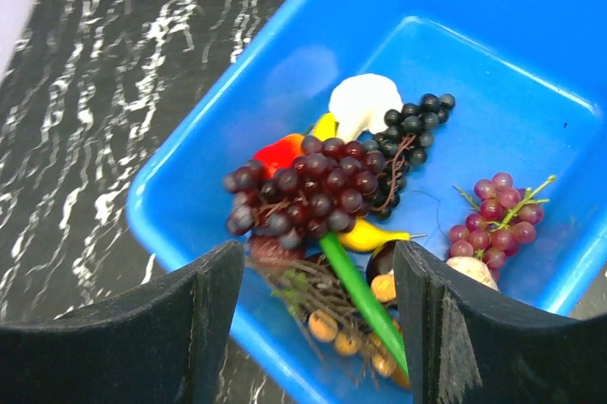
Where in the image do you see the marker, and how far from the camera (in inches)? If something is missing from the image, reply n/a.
n/a
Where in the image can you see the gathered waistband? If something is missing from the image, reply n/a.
n/a
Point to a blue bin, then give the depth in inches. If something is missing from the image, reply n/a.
column 502, row 93, 15 inches
